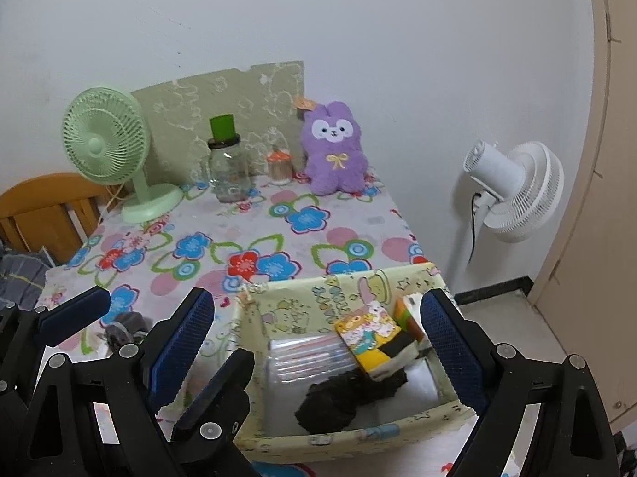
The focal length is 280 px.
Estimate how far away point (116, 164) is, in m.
0.456
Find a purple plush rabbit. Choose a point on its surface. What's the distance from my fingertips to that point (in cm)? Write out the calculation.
Where the fingertips would meet: at (318, 292), depth ≈ 12.9 cm
Purple plush rabbit: at (330, 135), depth ≈ 59.3 cm
Forward = object depth − fingertip depth = 59.3 − 12.9 = 46.4 cm
Right of the fingertips ≈ 2.9 cm
Down from the fingertips ≈ -20.8 cm
Total distance = √(forward² + right² + down²) = √(46.4² + 2.9² + (-20.8)²) = 50.9 cm
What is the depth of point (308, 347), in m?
0.283
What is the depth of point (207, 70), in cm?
58.3
